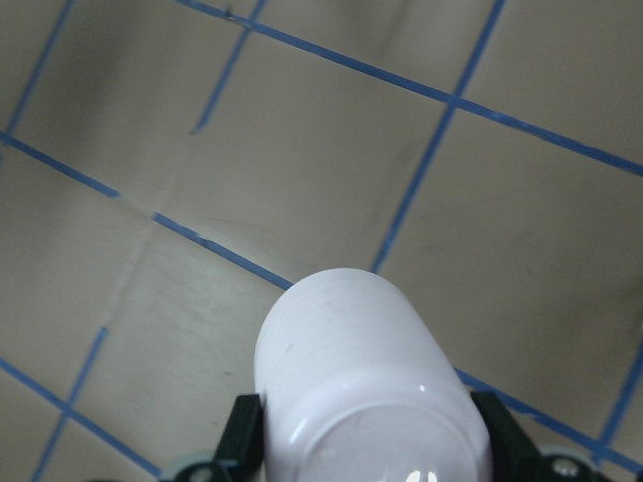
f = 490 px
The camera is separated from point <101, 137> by 586 millimeters.
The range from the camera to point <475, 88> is 479 millimeters.
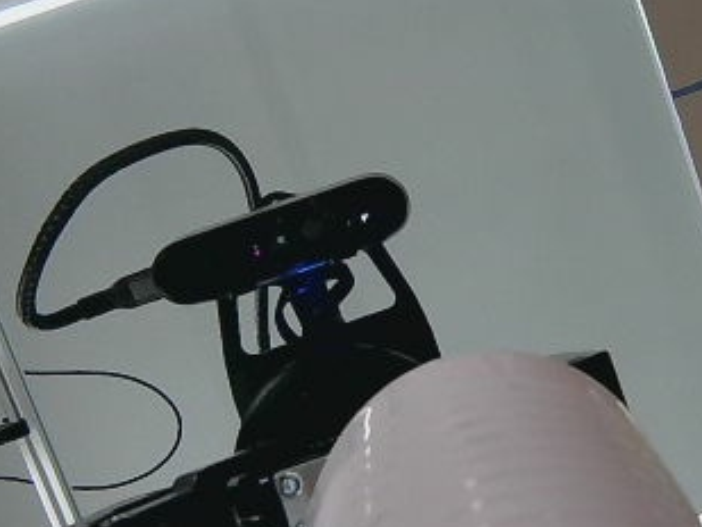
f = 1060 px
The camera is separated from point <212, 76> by 2426 millimeters.
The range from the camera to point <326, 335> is 340 millimeters.
